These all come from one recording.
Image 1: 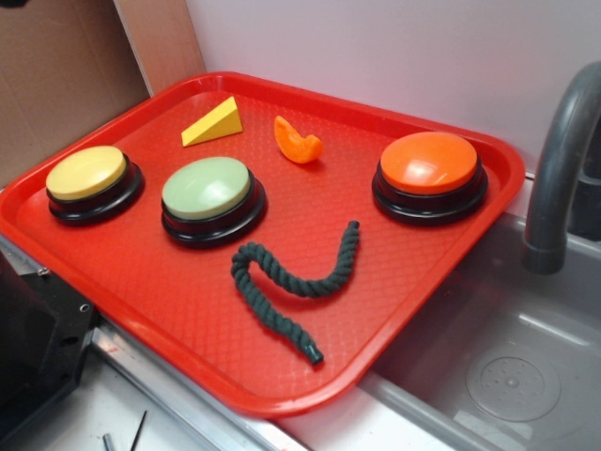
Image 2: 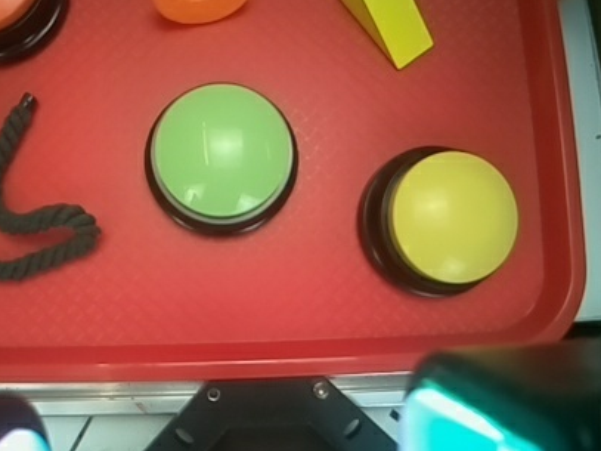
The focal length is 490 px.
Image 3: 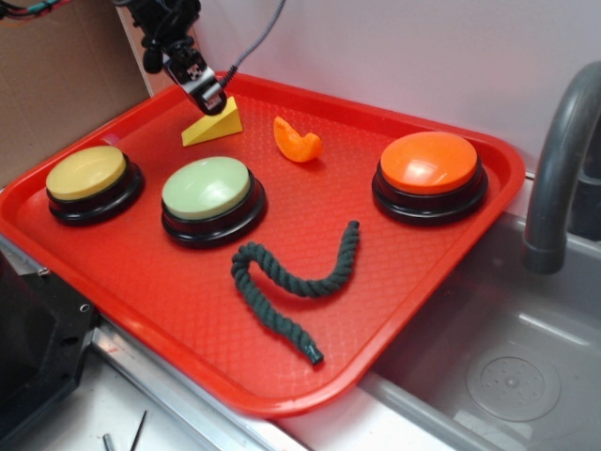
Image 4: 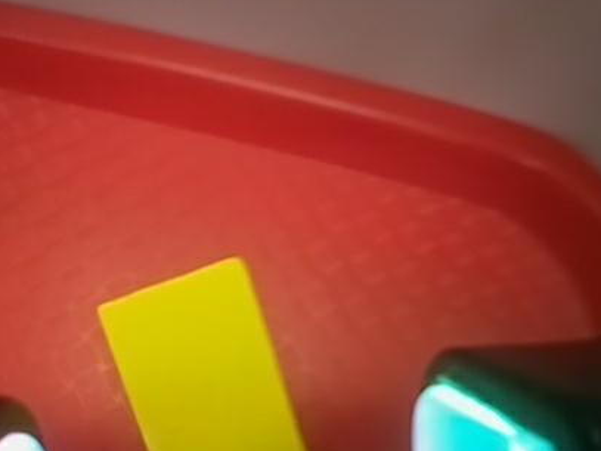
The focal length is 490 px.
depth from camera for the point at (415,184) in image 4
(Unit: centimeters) 14.0
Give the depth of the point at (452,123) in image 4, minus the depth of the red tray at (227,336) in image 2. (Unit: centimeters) -15.6
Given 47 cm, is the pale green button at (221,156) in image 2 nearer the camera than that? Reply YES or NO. YES.
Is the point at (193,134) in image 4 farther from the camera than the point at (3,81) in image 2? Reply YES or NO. NO.
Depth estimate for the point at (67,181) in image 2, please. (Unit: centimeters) 28.3
